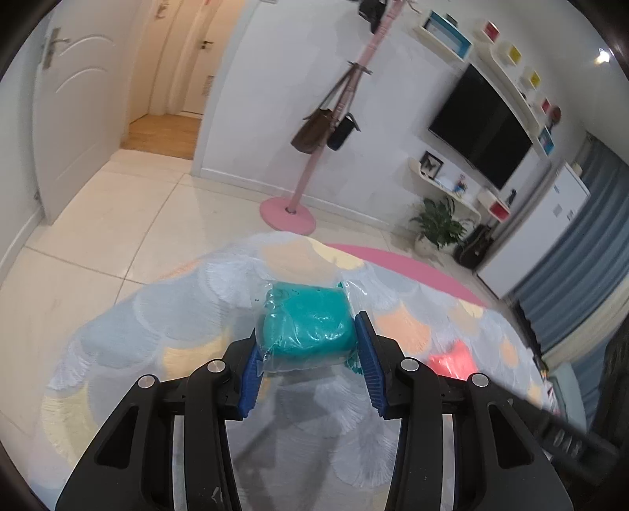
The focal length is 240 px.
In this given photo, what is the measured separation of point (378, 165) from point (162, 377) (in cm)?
172.5

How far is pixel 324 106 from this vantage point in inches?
44.06

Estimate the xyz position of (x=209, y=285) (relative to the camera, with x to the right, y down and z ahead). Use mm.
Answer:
(-74, 18, 158)

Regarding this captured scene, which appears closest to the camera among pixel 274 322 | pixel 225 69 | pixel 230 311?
pixel 274 322

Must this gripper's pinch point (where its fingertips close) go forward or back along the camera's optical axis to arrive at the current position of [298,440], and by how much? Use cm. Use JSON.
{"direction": "back", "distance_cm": 1.9}

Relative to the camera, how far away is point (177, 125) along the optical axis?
6.229 feet

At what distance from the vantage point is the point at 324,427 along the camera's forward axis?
0.123 meters

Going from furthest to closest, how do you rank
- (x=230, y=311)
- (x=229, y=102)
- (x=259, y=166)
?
(x=259, y=166) → (x=229, y=102) → (x=230, y=311)

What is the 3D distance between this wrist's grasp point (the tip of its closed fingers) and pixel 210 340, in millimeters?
65

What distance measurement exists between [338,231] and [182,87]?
250.0 cm

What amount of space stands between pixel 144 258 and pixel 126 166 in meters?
0.908

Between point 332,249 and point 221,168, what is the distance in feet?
4.971

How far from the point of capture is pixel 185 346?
0.123 meters

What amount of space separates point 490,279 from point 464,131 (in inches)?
66.85

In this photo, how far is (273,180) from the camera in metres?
1.577

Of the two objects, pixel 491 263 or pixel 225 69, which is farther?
pixel 491 263

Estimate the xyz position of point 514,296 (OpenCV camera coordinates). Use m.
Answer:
(2.423, 0.450, 2.198)

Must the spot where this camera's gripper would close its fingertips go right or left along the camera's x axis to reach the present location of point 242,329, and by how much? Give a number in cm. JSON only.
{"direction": "left", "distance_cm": 4.7}

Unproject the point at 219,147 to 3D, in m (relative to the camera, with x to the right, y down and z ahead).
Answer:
(-0.619, -0.724, 1.356)

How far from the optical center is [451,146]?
55.29 inches

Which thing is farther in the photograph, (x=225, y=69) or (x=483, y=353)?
(x=225, y=69)

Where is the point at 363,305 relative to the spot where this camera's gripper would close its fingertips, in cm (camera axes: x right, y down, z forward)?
(4.1, 0.4, 7.2)

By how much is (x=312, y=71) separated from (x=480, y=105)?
1.192 metres

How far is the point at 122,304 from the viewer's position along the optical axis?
4.76 inches

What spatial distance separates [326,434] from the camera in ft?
0.391

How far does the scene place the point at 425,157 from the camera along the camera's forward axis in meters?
1.531

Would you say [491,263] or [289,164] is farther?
[491,263]
